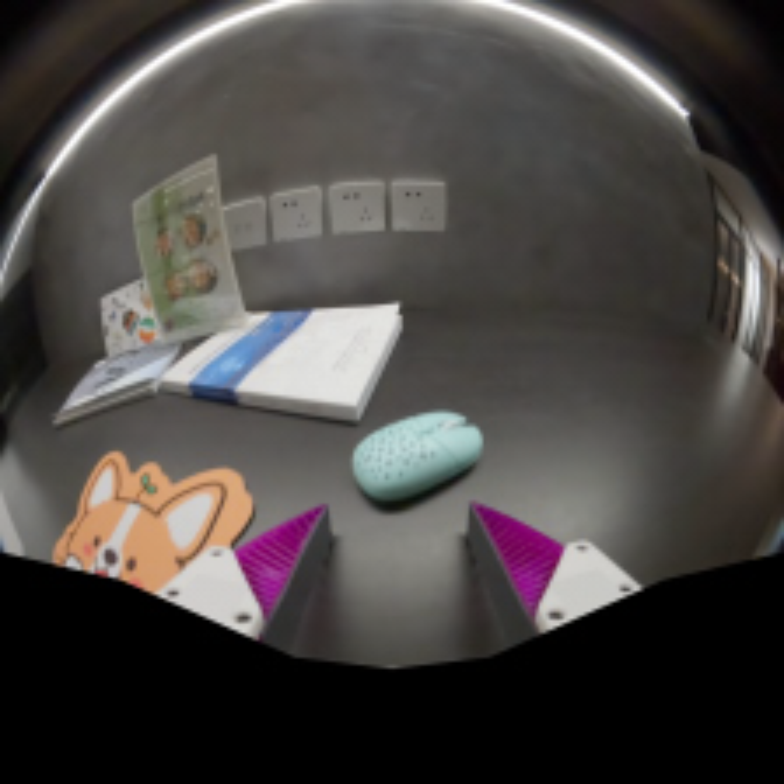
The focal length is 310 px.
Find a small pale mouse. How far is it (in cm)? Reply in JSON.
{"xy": [407, 460], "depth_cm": 21.1}
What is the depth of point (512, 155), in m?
0.383
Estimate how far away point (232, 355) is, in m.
0.373
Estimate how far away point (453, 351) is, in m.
0.410
